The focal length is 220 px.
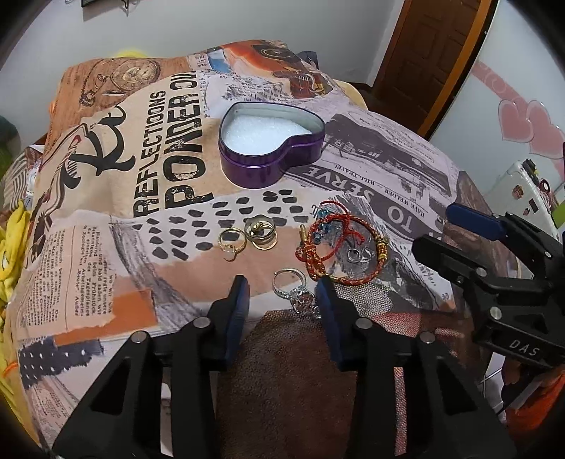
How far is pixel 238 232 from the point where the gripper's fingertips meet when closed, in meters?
0.049

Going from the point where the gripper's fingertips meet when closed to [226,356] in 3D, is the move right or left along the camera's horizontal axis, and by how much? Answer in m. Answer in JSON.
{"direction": "left", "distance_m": 0.020}

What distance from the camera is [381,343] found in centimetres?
6.4

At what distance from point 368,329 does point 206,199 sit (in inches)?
5.86

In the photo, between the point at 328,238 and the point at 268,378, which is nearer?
the point at 268,378

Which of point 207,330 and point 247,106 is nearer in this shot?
point 207,330

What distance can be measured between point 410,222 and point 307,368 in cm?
14.2

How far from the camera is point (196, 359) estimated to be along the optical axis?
0.188 ft

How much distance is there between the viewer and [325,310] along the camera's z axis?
0.098 metres

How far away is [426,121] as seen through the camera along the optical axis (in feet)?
2.956

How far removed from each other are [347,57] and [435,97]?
83.2 cm

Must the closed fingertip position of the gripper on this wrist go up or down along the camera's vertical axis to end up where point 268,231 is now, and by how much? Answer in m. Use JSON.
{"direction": "up", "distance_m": 0.032}

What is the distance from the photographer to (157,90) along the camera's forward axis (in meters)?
0.226

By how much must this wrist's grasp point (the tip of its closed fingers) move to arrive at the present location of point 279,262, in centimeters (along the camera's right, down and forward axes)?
(-0.2, -1.2, 1.1)

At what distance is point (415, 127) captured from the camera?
1.495 m

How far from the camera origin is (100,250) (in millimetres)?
103

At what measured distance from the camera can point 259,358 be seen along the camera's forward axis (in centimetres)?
9.3

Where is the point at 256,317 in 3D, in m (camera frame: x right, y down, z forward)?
(-0.015, 0.051, 0.115)

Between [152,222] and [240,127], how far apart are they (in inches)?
4.59

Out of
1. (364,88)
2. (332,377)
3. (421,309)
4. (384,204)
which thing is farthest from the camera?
(364,88)

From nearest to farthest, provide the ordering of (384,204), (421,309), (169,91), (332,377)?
1. (332,377)
2. (421,309)
3. (384,204)
4. (169,91)

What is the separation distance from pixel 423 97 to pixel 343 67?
765 mm

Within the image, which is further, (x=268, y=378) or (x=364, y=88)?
(x=364, y=88)

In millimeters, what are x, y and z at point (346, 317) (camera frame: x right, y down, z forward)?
(27, 38, 83)

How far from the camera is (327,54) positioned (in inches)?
52.65

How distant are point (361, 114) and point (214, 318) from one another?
1.005 ft

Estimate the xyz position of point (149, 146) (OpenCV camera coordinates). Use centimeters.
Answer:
(-14.2, -8.7, 18.8)
